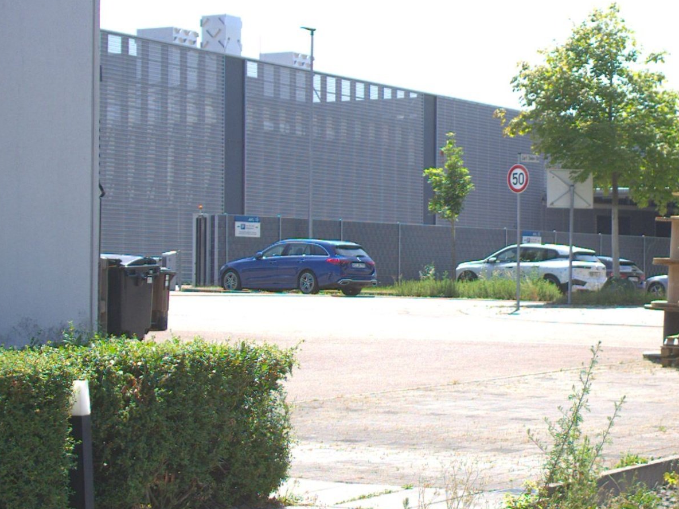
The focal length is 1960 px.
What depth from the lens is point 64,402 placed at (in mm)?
8321

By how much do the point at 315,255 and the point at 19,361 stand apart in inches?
1670

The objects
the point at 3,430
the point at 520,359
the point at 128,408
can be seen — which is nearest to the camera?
the point at 3,430

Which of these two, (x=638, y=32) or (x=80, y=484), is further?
(x=638, y=32)

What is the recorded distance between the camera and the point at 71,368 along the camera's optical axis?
857 centimetres

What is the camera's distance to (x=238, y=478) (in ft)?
32.2

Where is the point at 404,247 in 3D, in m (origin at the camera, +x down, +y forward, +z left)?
(-0.22, 60.42, -2.01)

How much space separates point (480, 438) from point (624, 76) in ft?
104

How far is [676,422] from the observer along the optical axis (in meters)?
16.2

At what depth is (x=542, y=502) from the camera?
9941mm

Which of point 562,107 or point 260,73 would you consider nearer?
point 562,107

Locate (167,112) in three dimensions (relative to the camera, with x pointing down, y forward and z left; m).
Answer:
(-5.22, 72.57, 6.33)

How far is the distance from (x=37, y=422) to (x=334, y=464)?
4.51m

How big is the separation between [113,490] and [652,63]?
3762 cm

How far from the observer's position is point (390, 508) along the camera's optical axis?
10.2 m

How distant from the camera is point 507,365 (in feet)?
76.3

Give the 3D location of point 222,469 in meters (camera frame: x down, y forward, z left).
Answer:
(1.03, 9.44, 0.56)

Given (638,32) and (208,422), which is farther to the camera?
(638,32)

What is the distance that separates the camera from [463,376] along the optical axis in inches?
851

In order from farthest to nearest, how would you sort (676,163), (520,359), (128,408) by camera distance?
(676,163), (520,359), (128,408)

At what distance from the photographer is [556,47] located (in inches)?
1812

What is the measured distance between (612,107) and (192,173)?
3153cm

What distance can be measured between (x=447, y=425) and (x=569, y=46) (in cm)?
3104
